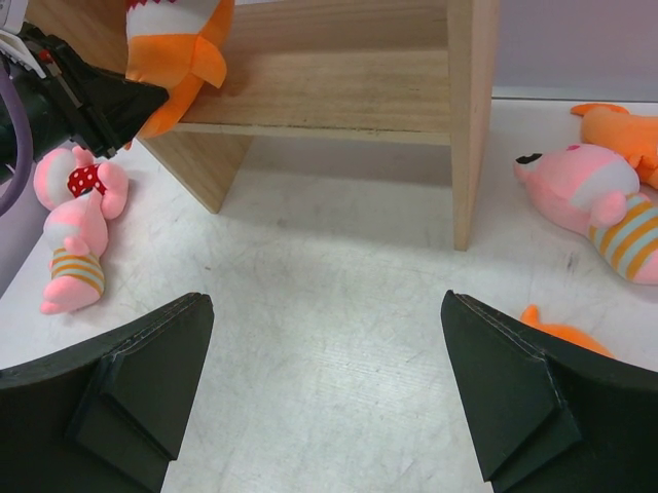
<question>Drag the pink doll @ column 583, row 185 horizontally toward the nearest side edge of the frame. Which of its sides is at the back, right or left?</question>
<answer>left</answer>
<question>If the pink doll and the orange fish toy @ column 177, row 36 swapped places, would the pink doll end up farther left in the picture?</question>
<answer>yes</answer>
<question>Which direction in the camera image, left or right, would you advise sending the gripper so it ends up farther from the orange fish toy?</question>
<answer>right</answer>
<question>Calling sorted(objects, key=lambda o: o.y) on pixel coordinates with y pointing down, which is first, the pink doll or the orange fish toy?</question>
<answer>the orange fish toy</answer>
